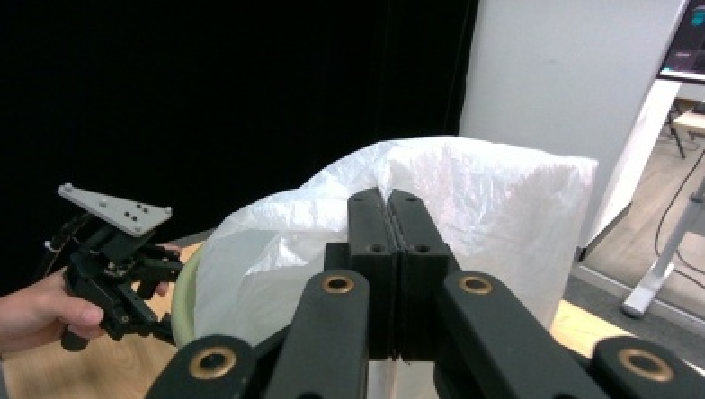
farther of the point at <178, 74> and the point at <94, 268> ... The point at <178, 74>.
range the point at <99, 301> to the point at <94, 268> ... 3.2 centimetres.
the point at <99, 301> camera distance ... 32.5 centimetres.
the point at <47, 74> z distance from camera ... 97.6 centimetres.
the point at <385, 103> camera range ... 171.4 centimetres.
closest between the point at <40, 281> and the point at <220, 157> ... The point at <40, 281>.
straight-line distance the point at <47, 74> to the point at <178, 74> ... 32.5 centimetres.
